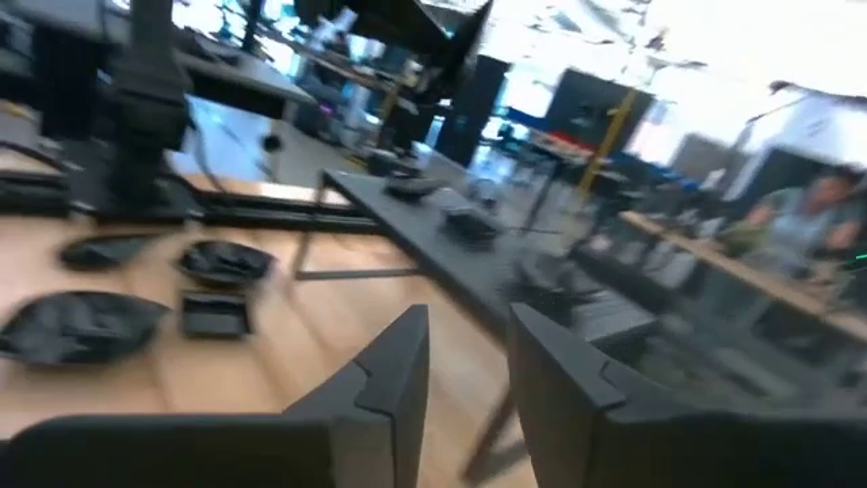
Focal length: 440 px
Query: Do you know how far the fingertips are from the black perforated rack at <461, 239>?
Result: 13.2 inches
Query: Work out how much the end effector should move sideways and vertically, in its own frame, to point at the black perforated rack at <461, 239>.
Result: right: 0.8 inches, then down: 3.6 inches
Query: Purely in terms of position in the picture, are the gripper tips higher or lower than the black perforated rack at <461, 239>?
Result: lower
